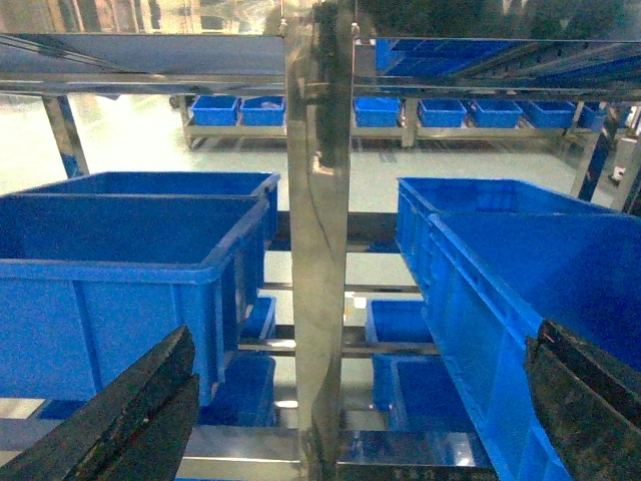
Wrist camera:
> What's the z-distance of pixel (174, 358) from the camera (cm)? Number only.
9.1
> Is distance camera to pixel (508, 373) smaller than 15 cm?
No.
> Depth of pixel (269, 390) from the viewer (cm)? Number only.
96.5
